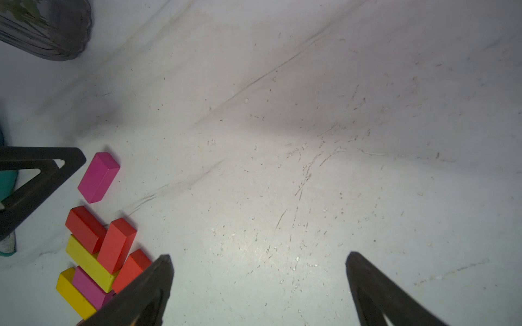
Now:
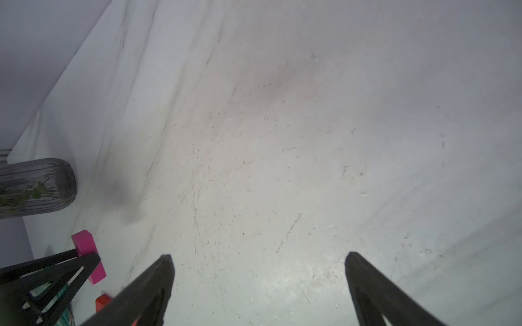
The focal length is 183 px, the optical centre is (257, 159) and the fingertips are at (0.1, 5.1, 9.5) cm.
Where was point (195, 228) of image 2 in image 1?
[295, 199]
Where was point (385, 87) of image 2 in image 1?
out of view
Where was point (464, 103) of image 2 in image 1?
out of view
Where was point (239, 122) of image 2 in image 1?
[468, 97]
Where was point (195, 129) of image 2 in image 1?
[377, 65]
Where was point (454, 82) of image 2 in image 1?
out of view
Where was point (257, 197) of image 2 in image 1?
[430, 209]
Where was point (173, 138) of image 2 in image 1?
[323, 59]
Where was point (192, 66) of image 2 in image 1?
out of view
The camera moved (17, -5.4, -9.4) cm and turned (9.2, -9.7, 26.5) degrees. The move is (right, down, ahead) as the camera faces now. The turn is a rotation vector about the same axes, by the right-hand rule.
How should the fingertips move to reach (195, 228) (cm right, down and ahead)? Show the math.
Same point in image 1: (295, 199)
Lens distortion: small
Corrected for the turn = (295, 199) rotated by (-9.2, 9.7, -26.5) degrees = (353, 202)
Disparity in x = 353 - 195 = 158 px
Pixels from centre = 353 - 257 = 96 px
Depth = (focal length * move right - pixels from centre * move ahead) / disparity = (183 * 17 - 96 * (-9.4)) / 158 = (3111 - (-902.4)) / 158 = 4013.4 / 158 = 25.4 cm
Right of the camera ≈ -8.5 cm
Down from the camera ≈ 8.9 cm
From the fingertips = (right, down, depth) - fingertips = (-8.5, 8.9, 25.4) - (0.1, 5.1, 9.5) = (-8.6, 3.8, 15.9) cm
Between the fingers? no
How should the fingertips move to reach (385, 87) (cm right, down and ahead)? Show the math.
Same point in image 1: out of view, so can't triangulate
Depth ≈ 15.8 cm
Right of the camera ≈ 11.0 cm
Down from the camera ≈ -5.8 cm
From the fingertips = (right, down, depth) - fingertips = (11.0, -5.8, 15.8) - (0.1, 5.1, 9.5) = (10.9, -10.9, 6.3) cm
Between the fingers? no
